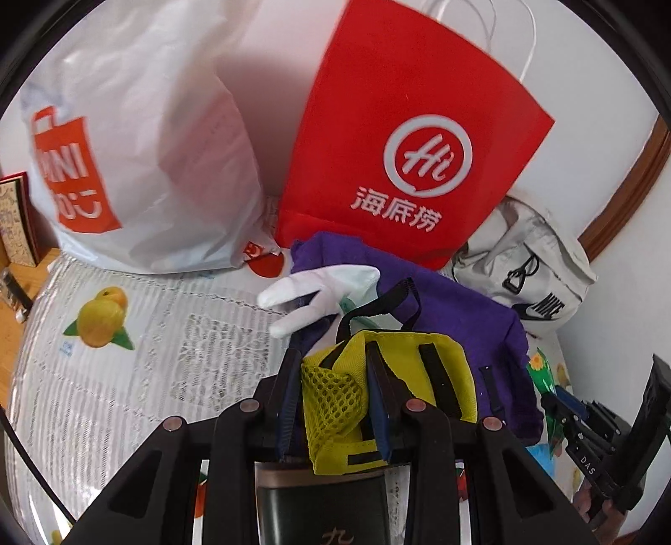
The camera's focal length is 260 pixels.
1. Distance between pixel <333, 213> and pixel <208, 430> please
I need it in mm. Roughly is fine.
About 226 millimeters apart.
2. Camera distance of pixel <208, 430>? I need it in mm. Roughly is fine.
About 69 millimeters.
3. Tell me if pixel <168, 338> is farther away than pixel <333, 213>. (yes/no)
No.
